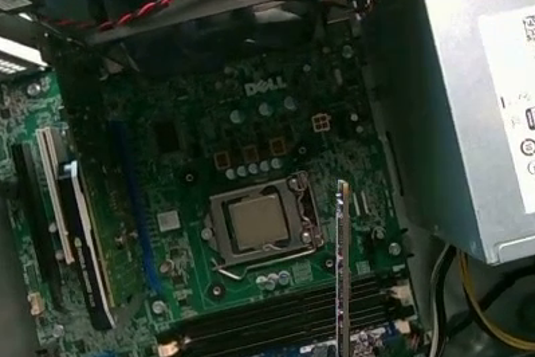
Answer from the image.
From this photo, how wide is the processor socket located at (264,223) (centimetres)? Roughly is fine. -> 5 centimetres
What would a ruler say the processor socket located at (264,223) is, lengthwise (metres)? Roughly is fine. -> 0.07 metres
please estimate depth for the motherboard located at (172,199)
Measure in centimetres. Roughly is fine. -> 34 centimetres
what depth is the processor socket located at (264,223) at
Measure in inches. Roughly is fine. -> 13 inches
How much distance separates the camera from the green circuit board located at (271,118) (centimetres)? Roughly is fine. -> 35 centimetres
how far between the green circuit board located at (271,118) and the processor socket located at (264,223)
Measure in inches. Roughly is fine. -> 3 inches
